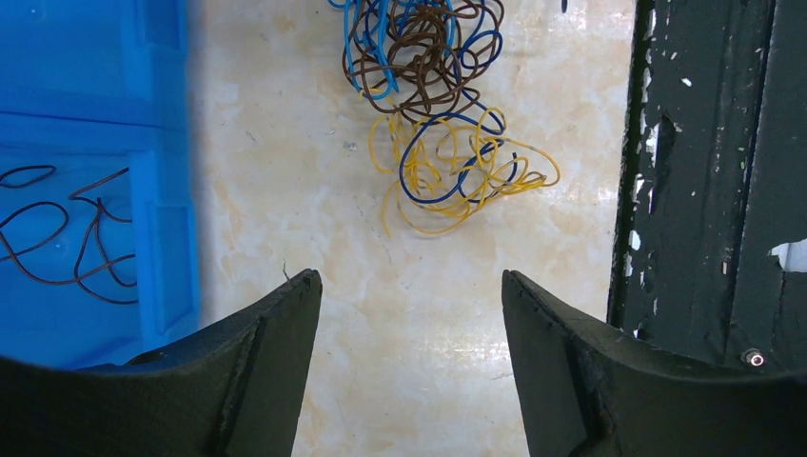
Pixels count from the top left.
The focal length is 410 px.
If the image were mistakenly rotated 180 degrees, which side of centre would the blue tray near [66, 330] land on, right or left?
right

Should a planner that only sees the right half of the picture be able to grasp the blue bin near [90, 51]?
no

